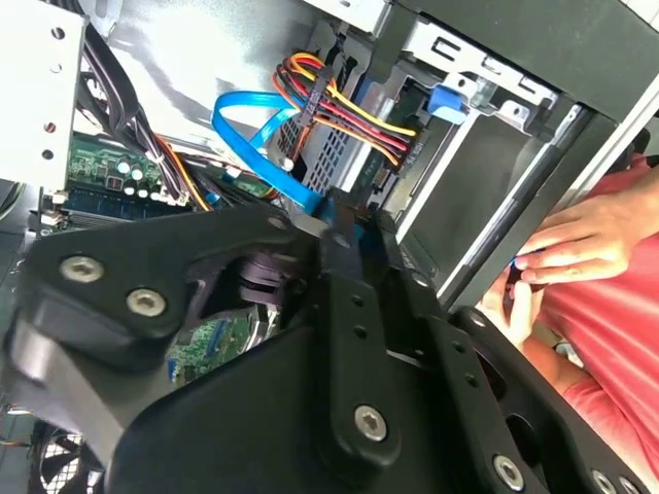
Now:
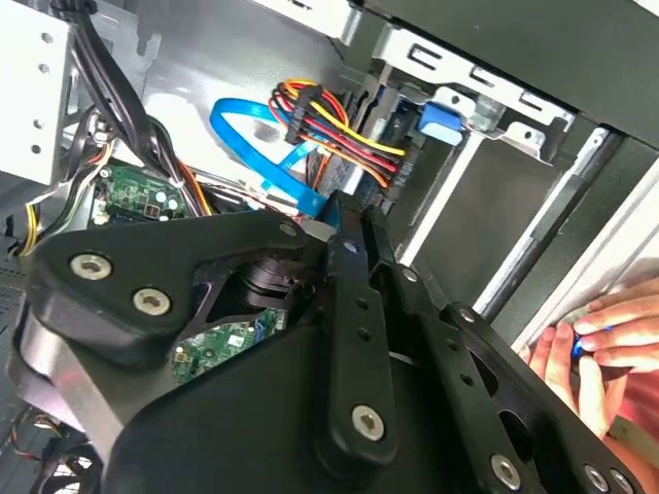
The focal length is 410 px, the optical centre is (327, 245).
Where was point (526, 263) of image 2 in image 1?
[508, 221]
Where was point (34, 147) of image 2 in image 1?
[45, 152]
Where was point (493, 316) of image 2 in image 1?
[477, 267]
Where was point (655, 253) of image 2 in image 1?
hidden
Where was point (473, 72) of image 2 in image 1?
[484, 61]
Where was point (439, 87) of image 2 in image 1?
[450, 73]
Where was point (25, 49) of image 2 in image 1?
[31, 47]
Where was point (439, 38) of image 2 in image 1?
[461, 32]
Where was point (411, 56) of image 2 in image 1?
[434, 48]
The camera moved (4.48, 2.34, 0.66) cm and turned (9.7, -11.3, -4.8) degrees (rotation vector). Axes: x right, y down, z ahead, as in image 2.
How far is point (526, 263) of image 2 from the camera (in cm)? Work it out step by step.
In image 1: (508, 221)
Lens distortion: small
With the camera's turn undone = (508, 221) rotated by (-9.7, 11.3, 4.8) degrees = (616, 313)
Disparity in x = 616 - 526 = 90 px
Pixels from centre = 616 - 327 = 289 px
Depth = (focal length × move right - pixels from centre × move ahead) / disparity = (410 × 4.48 - 289 × 0.66) / 90 = (1836.8 - 190.74) / 90 = 1646.06 / 90 = 18.3 cm
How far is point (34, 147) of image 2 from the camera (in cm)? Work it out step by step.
In image 1: (45, 152)
Lens distortion: small
With the camera's turn undone = (45, 152) rotated by (-9.7, 11.3, 4.8) degrees = (161, 212)
Disparity in x = 161 - 34 = 127 px
Pixels from centre = 161 - 327 = -166 px
Depth = (focal length × move right - pixels from centre × move ahead) / disparity = (410 × 4.48 - (-166) × 0.66) / 127 = (1836.8 - (-109.56)) / 127 = 1946.36 / 127 = 15.3 cm
